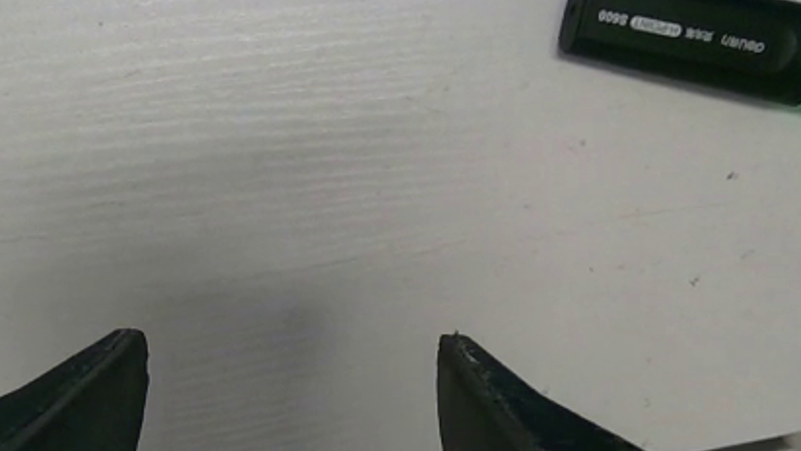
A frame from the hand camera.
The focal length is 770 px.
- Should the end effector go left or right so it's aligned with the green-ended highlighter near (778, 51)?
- right
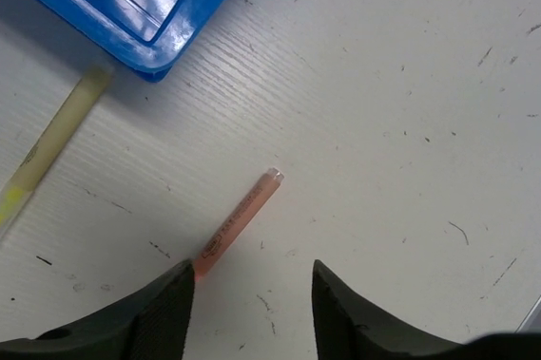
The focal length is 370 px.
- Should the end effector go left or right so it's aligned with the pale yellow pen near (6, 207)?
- left
